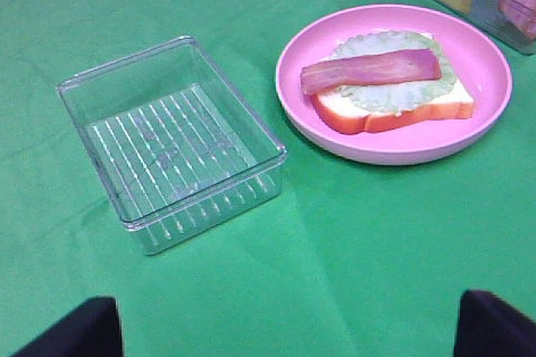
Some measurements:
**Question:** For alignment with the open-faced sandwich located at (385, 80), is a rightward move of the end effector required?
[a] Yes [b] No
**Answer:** a

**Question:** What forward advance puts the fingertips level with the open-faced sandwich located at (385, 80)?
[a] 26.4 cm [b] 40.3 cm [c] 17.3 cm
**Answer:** b

